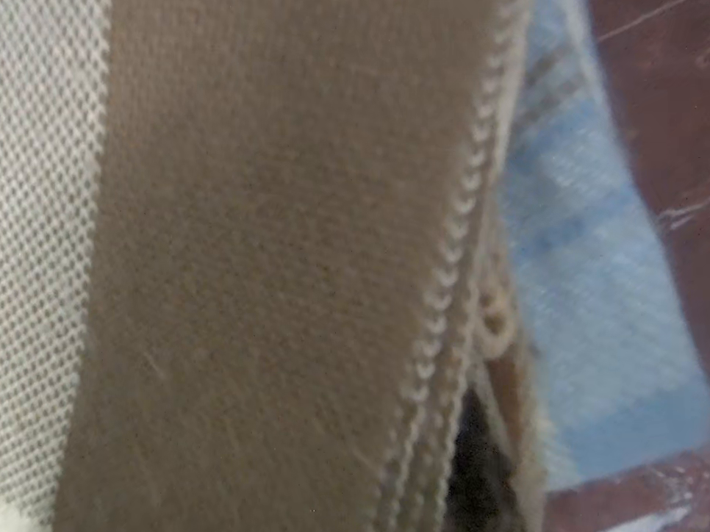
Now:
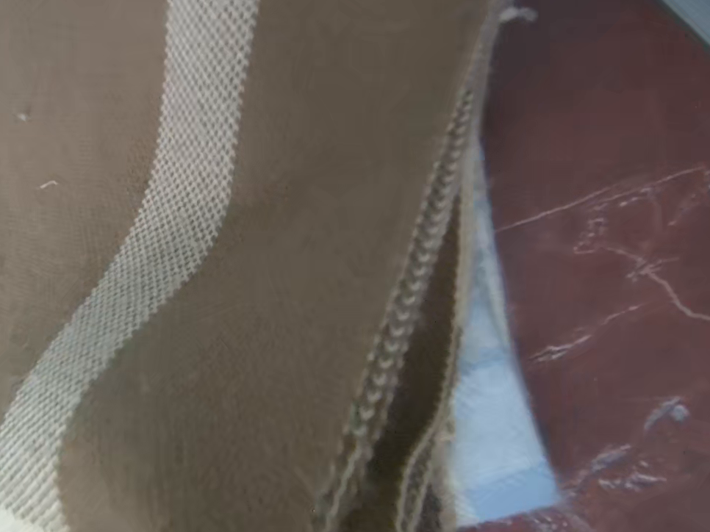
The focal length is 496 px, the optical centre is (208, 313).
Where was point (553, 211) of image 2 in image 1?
[662, 11]
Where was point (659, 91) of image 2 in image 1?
out of view
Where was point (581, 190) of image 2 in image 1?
out of view
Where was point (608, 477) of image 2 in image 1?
out of view
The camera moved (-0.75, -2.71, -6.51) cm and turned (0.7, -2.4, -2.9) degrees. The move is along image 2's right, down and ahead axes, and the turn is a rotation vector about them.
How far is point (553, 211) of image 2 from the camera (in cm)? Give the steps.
Same point in image 1: (662, 11)
Lens distortion: small, but non-square pixels can throw off triangulation
Depth by eye ≈ 18.3 cm
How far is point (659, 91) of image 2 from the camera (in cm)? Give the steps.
Same point in image 1: out of view, so can't triangulate
Depth by eye ≈ 17.1 cm
